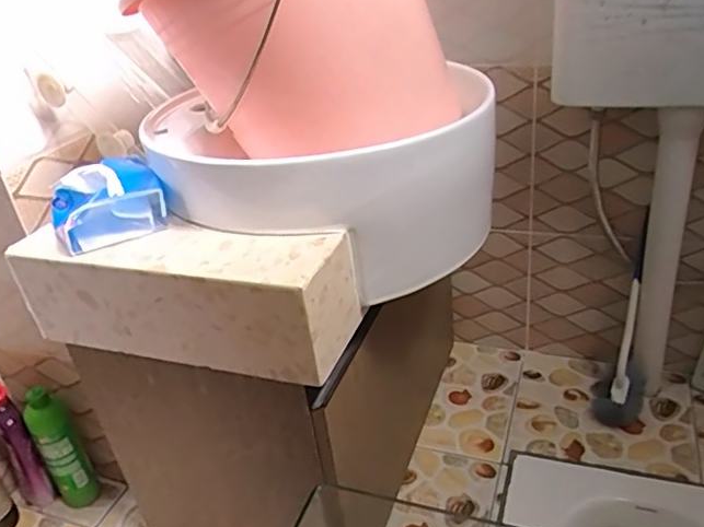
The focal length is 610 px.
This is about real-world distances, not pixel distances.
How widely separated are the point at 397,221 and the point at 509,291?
60.1 centimetres

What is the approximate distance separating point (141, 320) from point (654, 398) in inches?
35.79

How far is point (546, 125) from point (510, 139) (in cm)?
6.4

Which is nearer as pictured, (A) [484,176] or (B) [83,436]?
(A) [484,176]

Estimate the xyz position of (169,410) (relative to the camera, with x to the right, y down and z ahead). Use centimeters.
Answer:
(-22.6, 18.2, 76.4)

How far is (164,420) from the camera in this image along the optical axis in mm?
778

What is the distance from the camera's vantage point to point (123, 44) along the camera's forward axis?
956mm

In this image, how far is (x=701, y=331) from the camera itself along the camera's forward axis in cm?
108.4

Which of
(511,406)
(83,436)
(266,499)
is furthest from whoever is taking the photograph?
(511,406)

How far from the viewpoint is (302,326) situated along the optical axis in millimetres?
575

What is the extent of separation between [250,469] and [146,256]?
0.301 meters

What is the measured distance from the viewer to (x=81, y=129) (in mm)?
884

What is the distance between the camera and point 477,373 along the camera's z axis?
3.940ft

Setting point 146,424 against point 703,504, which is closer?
point 146,424

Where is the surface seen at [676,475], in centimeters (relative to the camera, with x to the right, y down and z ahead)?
(51.3, 33.5, 96.0)

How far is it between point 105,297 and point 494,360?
82.5 centimetres

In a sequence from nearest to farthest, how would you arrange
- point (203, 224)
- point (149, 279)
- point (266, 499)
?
point (149, 279) → point (203, 224) → point (266, 499)

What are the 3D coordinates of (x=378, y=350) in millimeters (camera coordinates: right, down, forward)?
(34, 112, 790)

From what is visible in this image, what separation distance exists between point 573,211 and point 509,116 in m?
0.198

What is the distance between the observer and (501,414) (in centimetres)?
110.7

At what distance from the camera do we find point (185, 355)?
2.167ft

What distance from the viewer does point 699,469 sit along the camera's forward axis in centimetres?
96.5

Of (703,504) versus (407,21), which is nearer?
(407,21)
